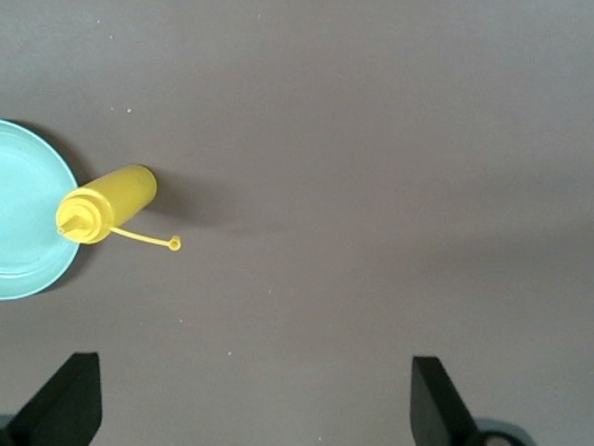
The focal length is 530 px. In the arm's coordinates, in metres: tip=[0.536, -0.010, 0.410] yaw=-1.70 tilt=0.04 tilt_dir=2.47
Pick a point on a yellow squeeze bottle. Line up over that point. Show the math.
Yellow squeeze bottle: pixel (95, 210)
Where the gripper would land: (289, 173)
Error right in the image ~ -0.151 m
Error up in the image ~ -0.007 m
Image right, in the arm's axes = (cos(yaw), sin(yaw)) = (cos(-1.70), sin(-1.70)) = (-0.129, -0.992)
Image up, in the arm's axes = (-sin(yaw), cos(yaw)) = (0.992, -0.129)
Move = error right * image right + error up * image up = -0.151 * (-0.129, -0.992) + (-0.007) * (0.992, -0.129) = (0.013, 0.151) m
New position = tip + move = (0.536, -0.010) + (0.013, 0.151) = (0.549, 0.141) m
Length of the move = sqrt(0.013**2 + 0.151**2) = 0.152 m
Lined up before moving (within 0.02 m)? 0.152 >= 0.02, so no
